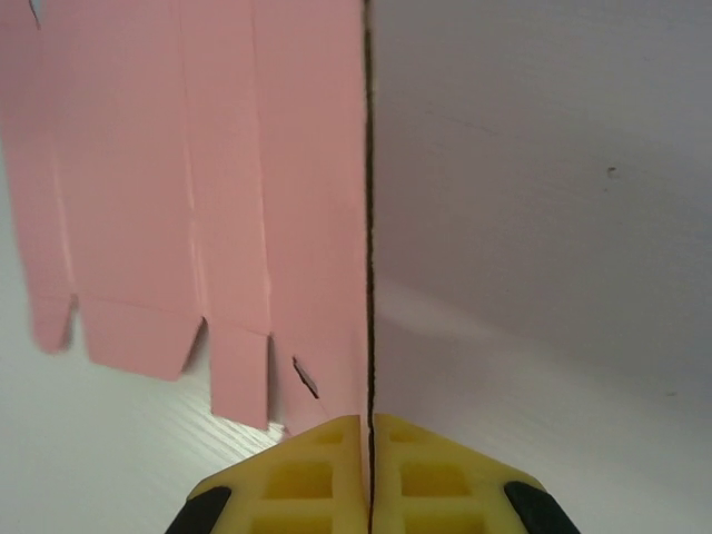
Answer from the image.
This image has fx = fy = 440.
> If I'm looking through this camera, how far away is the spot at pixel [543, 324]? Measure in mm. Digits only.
165
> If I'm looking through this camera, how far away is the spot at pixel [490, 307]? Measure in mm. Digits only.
173
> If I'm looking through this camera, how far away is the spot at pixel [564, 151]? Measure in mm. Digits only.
170
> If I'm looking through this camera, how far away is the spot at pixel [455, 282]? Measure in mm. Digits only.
178
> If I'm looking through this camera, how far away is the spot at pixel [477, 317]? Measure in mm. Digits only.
174
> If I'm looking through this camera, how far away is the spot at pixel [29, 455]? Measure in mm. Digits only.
243
